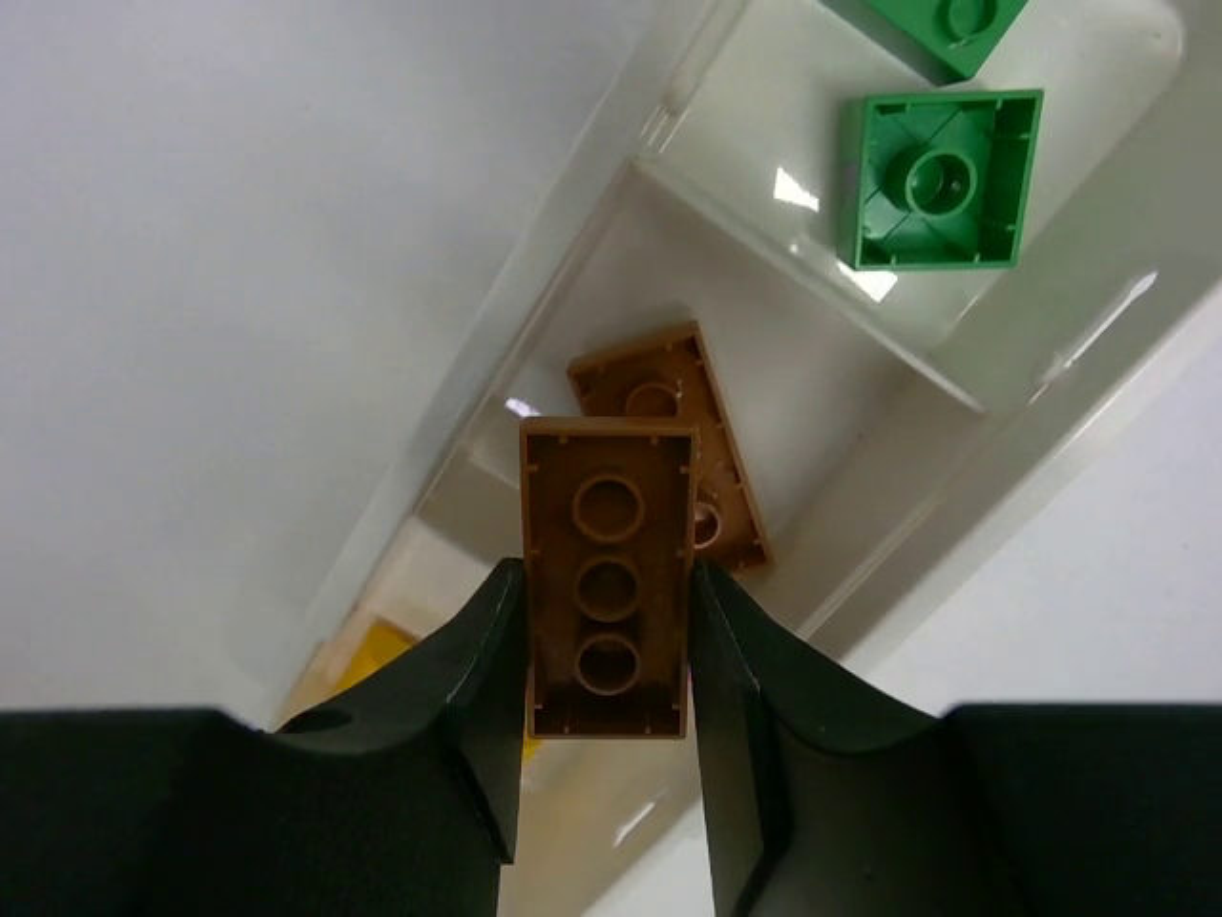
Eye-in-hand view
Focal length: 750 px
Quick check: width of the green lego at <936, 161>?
3.3 cm
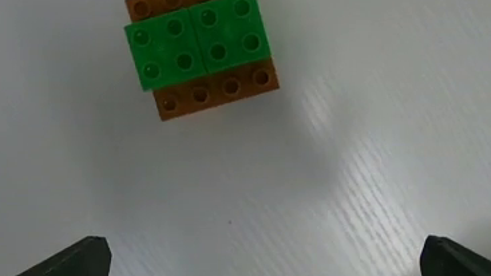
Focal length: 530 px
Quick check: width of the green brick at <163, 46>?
3.0 cm
